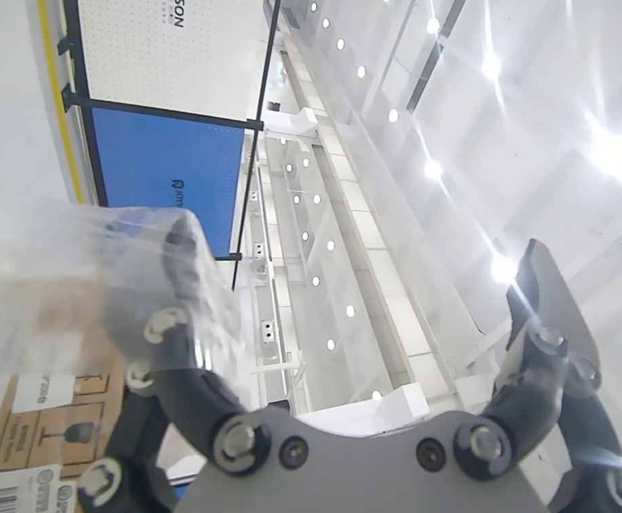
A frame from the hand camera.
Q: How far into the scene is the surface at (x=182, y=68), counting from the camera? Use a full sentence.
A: The surface at (x=182, y=68) is at a depth of 2.00 metres.
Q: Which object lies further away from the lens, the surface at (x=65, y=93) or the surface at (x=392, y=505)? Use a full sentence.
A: Of the surface at (x=65, y=93) and the surface at (x=392, y=505), the more distant from the viewpoint is the surface at (x=65, y=93).
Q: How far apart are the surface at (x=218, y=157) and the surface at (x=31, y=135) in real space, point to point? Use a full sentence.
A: The surface at (x=31, y=135) lies at a distance from the surface at (x=218, y=157) of about 1.06 metres.
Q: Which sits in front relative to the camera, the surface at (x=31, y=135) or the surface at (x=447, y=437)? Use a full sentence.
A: Of the surface at (x=31, y=135) and the surface at (x=447, y=437), the one in front from the camera's view is the surface at (x=447, y=437).
